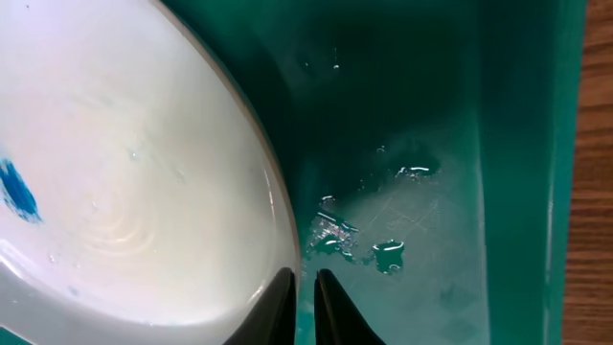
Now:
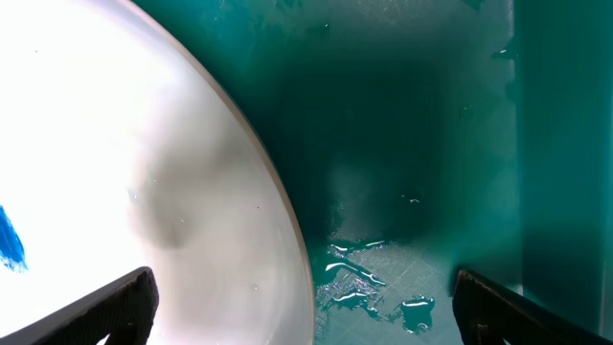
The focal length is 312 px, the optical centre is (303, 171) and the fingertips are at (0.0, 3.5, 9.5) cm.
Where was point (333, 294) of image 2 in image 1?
[311, 240]
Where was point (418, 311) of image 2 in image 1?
[389, 254]
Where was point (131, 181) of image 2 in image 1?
[129, 140]
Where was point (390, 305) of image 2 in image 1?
[363, 249]
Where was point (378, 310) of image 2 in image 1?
[353, 254]
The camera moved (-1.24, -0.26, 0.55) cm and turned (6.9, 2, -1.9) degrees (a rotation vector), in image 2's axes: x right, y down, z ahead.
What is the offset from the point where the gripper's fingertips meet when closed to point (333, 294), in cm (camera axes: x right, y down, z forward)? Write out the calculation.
Same point in image 1: (311, 240)
Lens distortion: small
Without the rotation = (311, 240) rotated by (-6.9, -2, 1.9) degrees = (297, 281)
Disparity in x = 297 − 333 = -36 px
Pixels from centre = 297 − 303 = -6 px
Depth = (focal length × move right − pixels from centre × move ahead) / disparity = (312 × (-1.24) − (-6) × 0.55) / (-36) = (-386.88 − (-3.3)) / (-36) = -383.58 / (-36) = 10.7 cm
Right of the camera = (x − centre x) × depth / focal length = (333 − 303) × 10.7 / 312 = 1.0 cm
Down from the camera = (y − centre y) × depth / focal length = (294 − 171) × 10.7 / 312 = 4.2 cm
From the fingertips = (right, down, depth) − fingertips = (1.0, 4.2, 10.7) − (0.0, 3.5, 9.5) = (1.0, 0.7, 1.2) cm
Between the fingers? maybe
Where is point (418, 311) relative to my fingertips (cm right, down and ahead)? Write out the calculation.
Same point in image 1: (389, 254)
Lens distortion: small
Without the rotation = (389, 254) rotated by (-6.9, -2, 1.9) degrees = (377, 298)
Disparity in x = 377 − 418 = -41 px
Pixels from centre = 377 − 303 = 74 px
Depth = (focal length × move right − pixels from centre × move ahead) / disparity = (312 × (-1.24) − 74 × 0.55) / (-41) = (-386.88 − 40.7) / (-41) = -427.58 / (-41) = 10.4 cm
Right of the camera = (x − centre x) × depth / focal length = (418 − 303) × 10.4 / 312 = 3.8 cm
Down from the camera = (y − centre y) × depth / focal length = (311 − 171) × 10.4 / 312 = 4.7 cm
From the fingertips = (right, down, depth) − fingertips = (3.8, 4.7, 10.4) − (0.0, 3.5, 9.5) = (3.8, 1.2, 0.9) cm
Between the fingers? maybe
